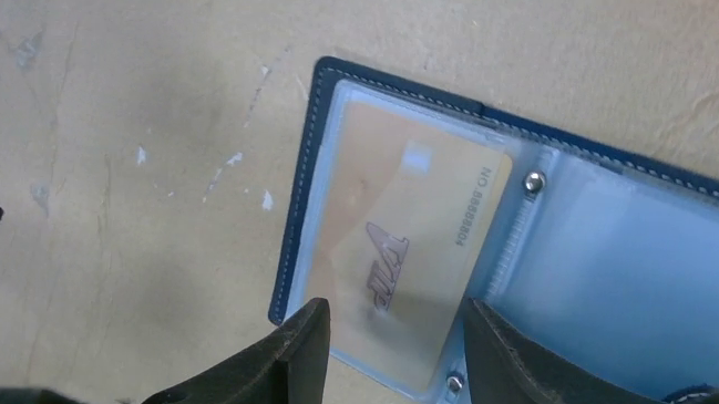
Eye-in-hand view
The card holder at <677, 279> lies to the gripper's right.
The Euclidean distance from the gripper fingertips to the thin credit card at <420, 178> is 1.6 inches.
